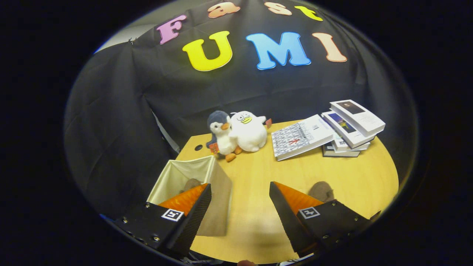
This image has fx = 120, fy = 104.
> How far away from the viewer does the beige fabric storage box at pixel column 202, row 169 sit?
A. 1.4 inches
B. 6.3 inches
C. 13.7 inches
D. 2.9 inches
C.
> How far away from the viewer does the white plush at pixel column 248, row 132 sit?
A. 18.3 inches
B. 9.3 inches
A.
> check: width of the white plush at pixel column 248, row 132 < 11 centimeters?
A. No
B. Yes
A.
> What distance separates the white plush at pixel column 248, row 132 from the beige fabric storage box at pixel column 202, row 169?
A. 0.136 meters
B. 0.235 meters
B.
